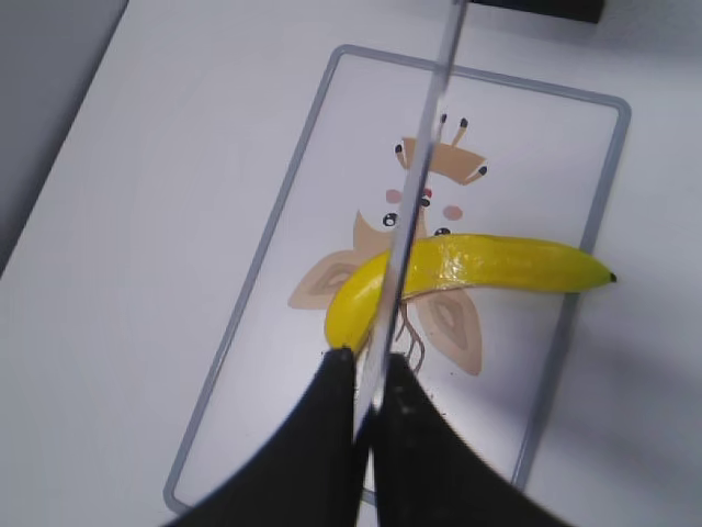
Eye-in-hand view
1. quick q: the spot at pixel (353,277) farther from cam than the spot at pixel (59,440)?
No
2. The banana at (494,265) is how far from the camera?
0.325 m
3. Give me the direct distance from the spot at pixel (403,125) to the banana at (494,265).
0.126 m
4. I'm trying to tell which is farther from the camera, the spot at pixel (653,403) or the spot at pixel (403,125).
The spot at pixel (403,125)
